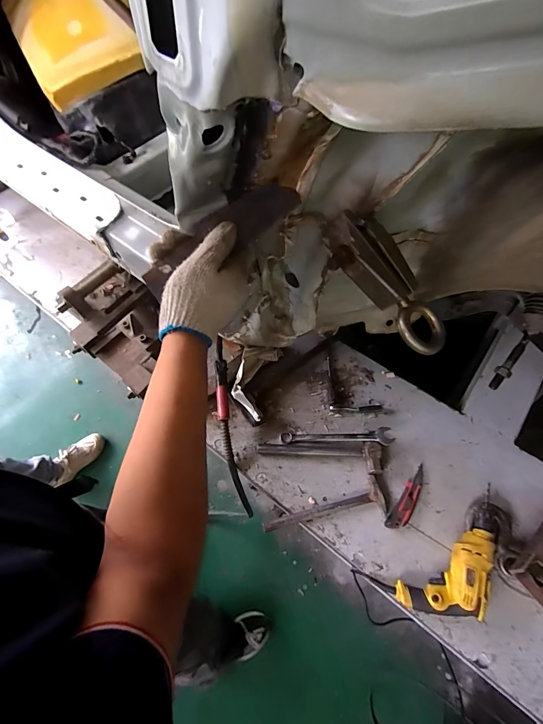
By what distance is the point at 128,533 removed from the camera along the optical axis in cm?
32.2

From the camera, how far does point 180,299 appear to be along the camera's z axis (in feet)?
1.100

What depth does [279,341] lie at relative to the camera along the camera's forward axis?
2.140 feet

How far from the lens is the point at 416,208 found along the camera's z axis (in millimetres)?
479

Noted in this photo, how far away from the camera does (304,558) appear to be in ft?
3.976

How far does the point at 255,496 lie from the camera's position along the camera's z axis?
53.02 inches

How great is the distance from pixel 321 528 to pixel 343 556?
0.080 meters

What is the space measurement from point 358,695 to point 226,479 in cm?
78.5

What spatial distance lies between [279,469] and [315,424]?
15.7cm

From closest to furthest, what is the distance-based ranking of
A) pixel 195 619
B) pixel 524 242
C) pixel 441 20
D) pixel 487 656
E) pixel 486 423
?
pixel 441 20
pixel 524 242
pixel 195 619
pixel 487 656
pixel 486 423

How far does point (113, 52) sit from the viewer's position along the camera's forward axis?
2.495ft

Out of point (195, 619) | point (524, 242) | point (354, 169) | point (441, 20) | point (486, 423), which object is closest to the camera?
point (441, 20)

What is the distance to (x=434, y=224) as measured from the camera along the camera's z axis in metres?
0.498

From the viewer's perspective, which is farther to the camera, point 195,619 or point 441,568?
point 441,568

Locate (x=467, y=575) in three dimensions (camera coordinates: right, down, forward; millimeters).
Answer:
(416, 452, 710)

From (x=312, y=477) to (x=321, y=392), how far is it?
0.787 feet

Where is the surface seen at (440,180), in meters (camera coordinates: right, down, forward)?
(0.216, -0.232, 0.431)

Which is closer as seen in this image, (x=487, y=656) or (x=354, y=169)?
(x=354, y=169)

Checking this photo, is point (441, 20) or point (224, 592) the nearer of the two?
point (441, 20)

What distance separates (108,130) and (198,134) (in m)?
0.779

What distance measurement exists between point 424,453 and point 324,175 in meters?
0.762

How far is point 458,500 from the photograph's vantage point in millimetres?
827

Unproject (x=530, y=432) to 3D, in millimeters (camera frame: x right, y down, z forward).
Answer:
(1055, 289, 1364)
